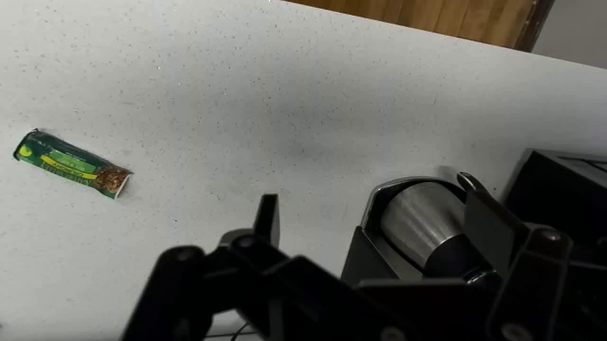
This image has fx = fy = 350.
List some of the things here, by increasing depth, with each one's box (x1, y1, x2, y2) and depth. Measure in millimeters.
green granola bar wrapper: [13, 129, 132, 199]; 437 mm
black coffee maker: [341, 150, 607, 340]; 499 mm

